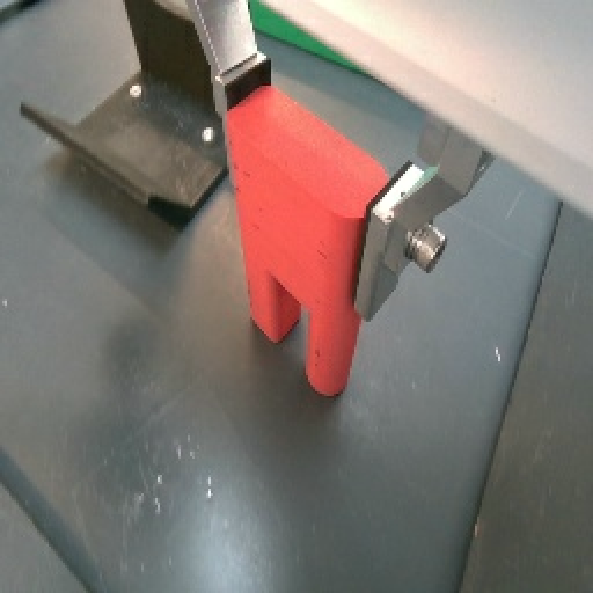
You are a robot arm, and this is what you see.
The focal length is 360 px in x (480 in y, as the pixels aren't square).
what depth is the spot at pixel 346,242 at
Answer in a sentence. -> The camera's distance to the spot at pixel 346,242 comes out to 4.7 inches.
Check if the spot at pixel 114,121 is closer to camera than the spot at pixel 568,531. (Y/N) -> N
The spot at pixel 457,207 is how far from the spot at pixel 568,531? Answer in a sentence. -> The 3D distance between the spot at pixel 568,531 and the spot at pixel 457,207 comes to 6.4 inches.
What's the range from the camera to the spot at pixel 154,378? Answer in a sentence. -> As far as I can tell, the spot at pixel 154,378 is 7.7 inches from the camera.
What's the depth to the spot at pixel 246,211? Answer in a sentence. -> The spot at pixel 246,211 lies at roughly 6.1 inches from the camera.
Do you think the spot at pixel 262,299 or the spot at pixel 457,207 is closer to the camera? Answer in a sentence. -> Of the spot at pixel 262,299 and the spot at pixel 457,207, nearest the camera position is the spot at pixel 262,299.
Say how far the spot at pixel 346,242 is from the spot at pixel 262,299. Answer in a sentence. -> The distance separating the spot at pixel 346,242 and the spot at pixel 262,299 is roughly 3.0 inches.
